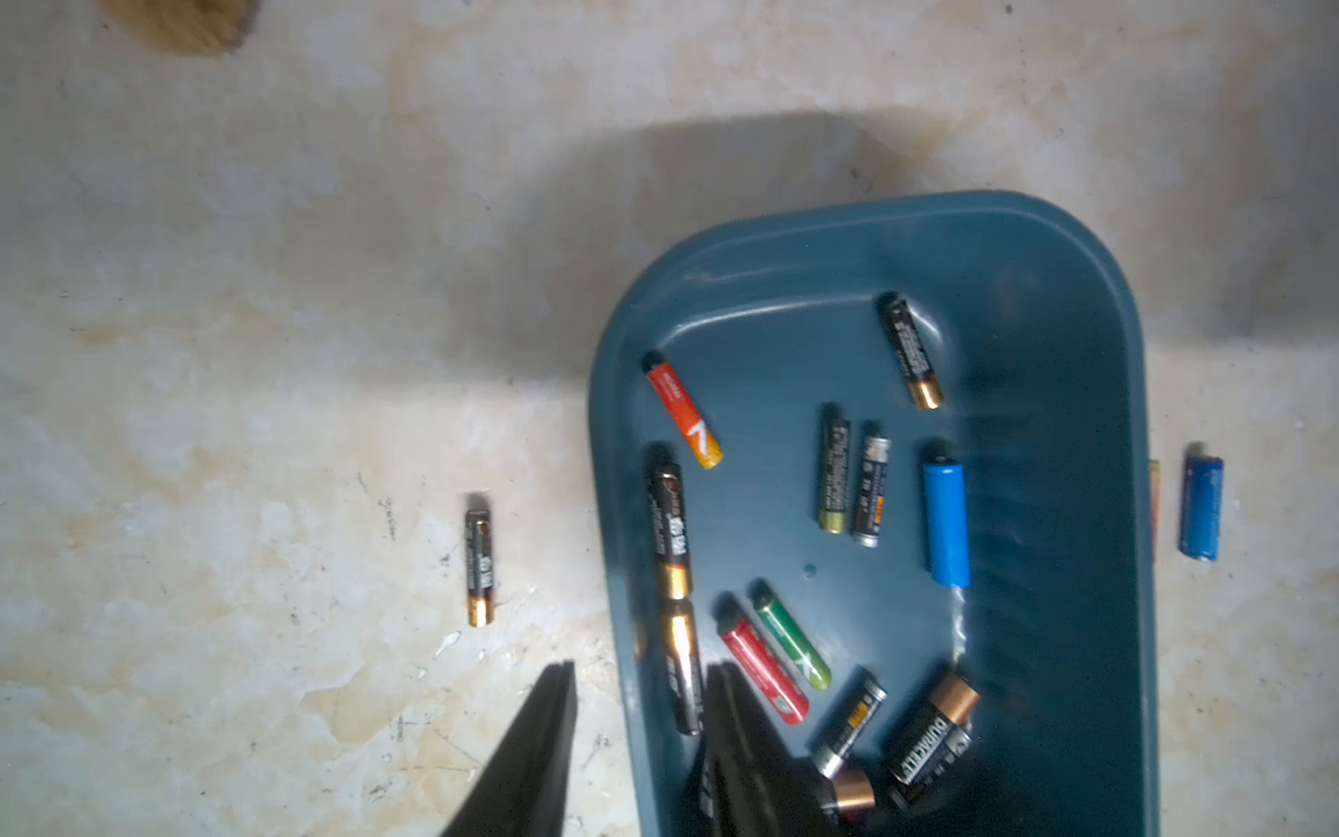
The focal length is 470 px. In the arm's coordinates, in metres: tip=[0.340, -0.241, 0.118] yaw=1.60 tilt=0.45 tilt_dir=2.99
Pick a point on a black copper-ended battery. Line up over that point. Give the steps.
Black copper-ended battery: at (662, 475)
Spot straight below the gripper: (642, 606)
Gap right in the picture ≈ 0.011 m
Gap up in the picture ≈ 0.027 m
Picture right, in the arm's axes = (cos(yaw), sin(yaw)) = (cos(1.60), sin(1.60)) = (-0.029, 1.000)
Picture up, in the arm's axes = (-sin(yaw), cos(yaw)) = (-1.000, -0.029)
Move = gap right × picture right + gap up × picture up = 0.011 × (-0.029, 1.000) + 0.027 × (-1.000, -0.029) = (-0.027, 0.010) m
New position = tip + move = (0.340, -0.241) + (-0.027, 0.010) = (0.313, -0.231) m
Distance to move = √((-0.027)² + 0.010²) = 0.029 m
Lined up already (within 0.02 m)? 0.029 ≥ 0.02, so no
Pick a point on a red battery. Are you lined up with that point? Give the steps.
Red battery: at (741, 637)
Spot straight below the gripper: (642, 606)
Gap right in the picture ≈ 0.043 m
Gap up in the picture ≈ -0.035 m
Picture right, in the arm's axes = (cos(yaw), sin(yaw)) = (cos(1.60), sin(1.60)) = (-0.029, 1.000)
Picture up, in the arm's axes = (-sin(yaw), cos(yaw)) = (-1.000, -0.029)
Move = gap right × picture right + gap up × picture up = 0.043 × (-0.029, 1.000) + (-0.035) × (-1.000, -0.029) = (0.034, 0.044) m
New position = tip + move = (0.340, -0.241) + (0.034, 0.044) = (0.374, -0.197) m
Distance to move = √(0.034² + 0.044²) = 0.056 m
Lined up (within 0.02 m)? 0.056 ≥ 0.02, so no
